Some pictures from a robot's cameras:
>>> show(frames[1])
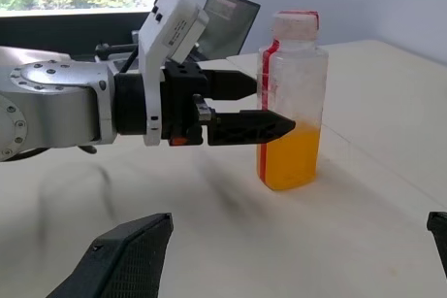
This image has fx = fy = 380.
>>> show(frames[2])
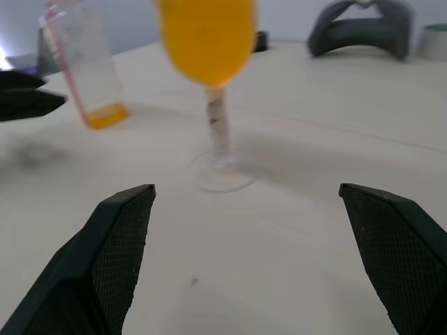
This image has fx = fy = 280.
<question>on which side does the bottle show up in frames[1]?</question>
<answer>Right</answer>
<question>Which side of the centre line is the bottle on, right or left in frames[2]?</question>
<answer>Left</answer>
